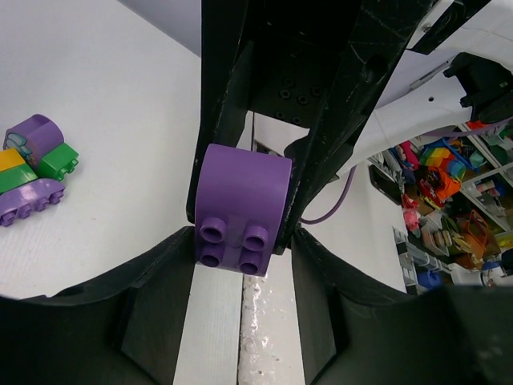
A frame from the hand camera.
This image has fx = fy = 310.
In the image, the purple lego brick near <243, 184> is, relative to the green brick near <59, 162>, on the right.
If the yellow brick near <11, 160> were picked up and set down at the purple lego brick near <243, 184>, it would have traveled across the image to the right.
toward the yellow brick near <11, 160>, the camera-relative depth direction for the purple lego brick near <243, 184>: farther
